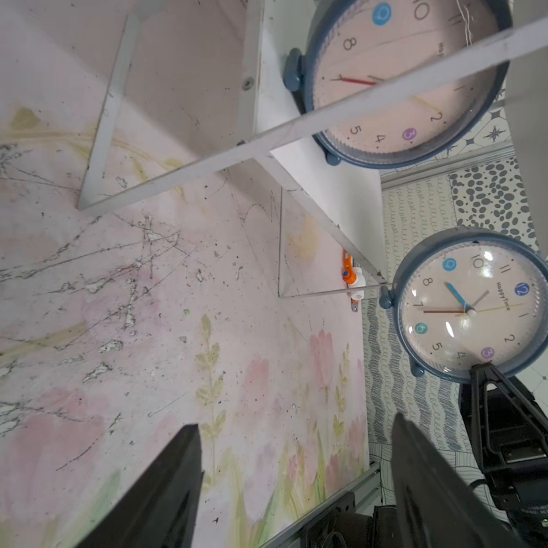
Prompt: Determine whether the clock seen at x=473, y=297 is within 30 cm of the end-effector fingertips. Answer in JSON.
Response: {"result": true}

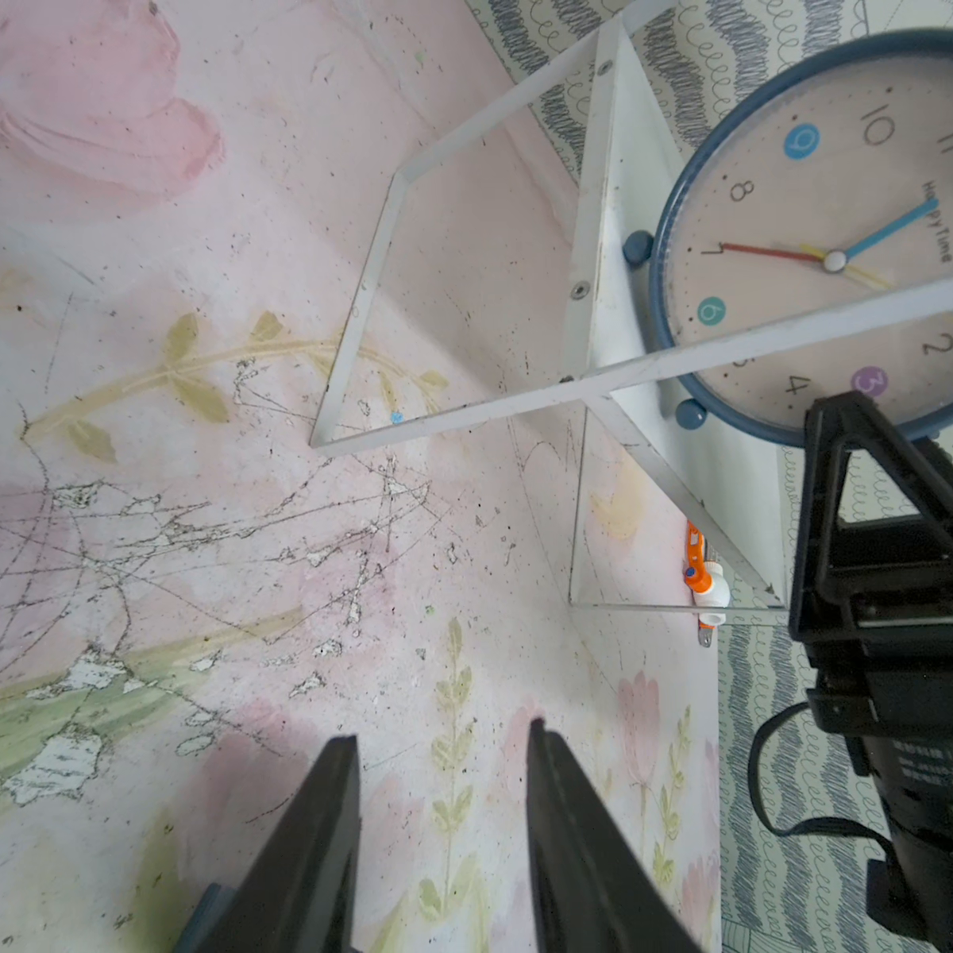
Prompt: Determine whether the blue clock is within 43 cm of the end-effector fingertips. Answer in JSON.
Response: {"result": true}

